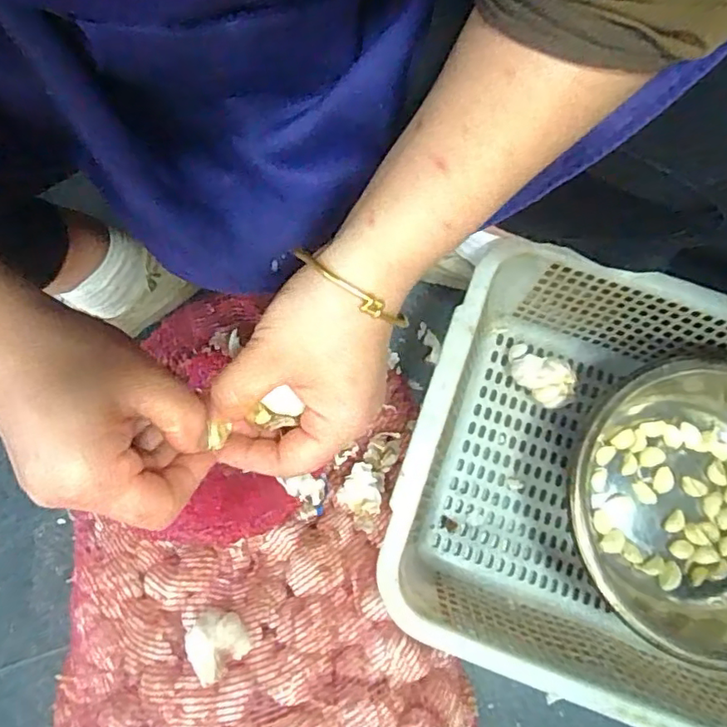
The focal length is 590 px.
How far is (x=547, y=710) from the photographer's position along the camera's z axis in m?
0.620

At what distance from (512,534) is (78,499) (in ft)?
1.697

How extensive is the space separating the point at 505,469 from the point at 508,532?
0.221 feet

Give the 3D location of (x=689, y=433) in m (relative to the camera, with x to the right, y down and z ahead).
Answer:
(0.351, 0.073, 0.670)

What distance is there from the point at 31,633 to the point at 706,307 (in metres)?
0.742

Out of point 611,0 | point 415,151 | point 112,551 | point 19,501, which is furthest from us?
point 19,501

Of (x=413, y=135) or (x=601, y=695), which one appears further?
(x=601, y=695)

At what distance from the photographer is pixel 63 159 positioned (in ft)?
1.276

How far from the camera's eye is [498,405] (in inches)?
26.46

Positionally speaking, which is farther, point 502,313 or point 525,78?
point 502,313

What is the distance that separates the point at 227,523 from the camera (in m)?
0.508

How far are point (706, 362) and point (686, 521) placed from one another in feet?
0.610

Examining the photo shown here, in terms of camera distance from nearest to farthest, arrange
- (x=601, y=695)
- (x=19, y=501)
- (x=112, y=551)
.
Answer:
(x=601, y=695), (x=112, y=551), (x=19, y=501)

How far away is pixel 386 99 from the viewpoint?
1.221 ft

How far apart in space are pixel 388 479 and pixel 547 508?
0.193 metres

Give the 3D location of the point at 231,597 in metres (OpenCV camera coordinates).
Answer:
(-0.125, 0.217, 0.556)

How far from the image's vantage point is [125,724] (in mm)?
531

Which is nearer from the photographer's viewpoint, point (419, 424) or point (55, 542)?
point (419, 424)

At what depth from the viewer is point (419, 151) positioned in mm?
266

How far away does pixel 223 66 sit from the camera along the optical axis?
1.162 ft

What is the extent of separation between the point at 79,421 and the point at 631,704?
0.491m

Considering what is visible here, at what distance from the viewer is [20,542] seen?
0.624 m

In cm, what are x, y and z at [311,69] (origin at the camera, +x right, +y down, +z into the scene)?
(-3.4, -18.5, 36.1)
